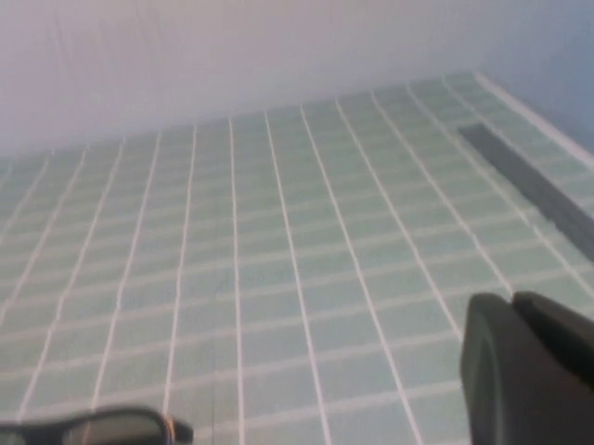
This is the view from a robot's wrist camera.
How far away does point 230,390 sit from the point where this was shot? Use a full sentence.
The camera is separated from point 230,390 by 0.381 meters.
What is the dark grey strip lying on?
the pale green gridded surface
What is the distance between the camera and point 590,171? Use a full sentence.
Looking through the camera, point 590,171 is about 0.561 meters away.
Does point 213,17 appear closer to the camera than the dark grey strip @ 529,176 in this picture? Write 1 for yes and 0 for no.
0
please estimate depth for point 132,388
Use a full sentence.
The distance between the lens and point 132,388 is 0.395 meters.
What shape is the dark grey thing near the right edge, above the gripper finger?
It is a long, narrow, straight strip.
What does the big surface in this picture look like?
a pale green surface with whitish grid lines
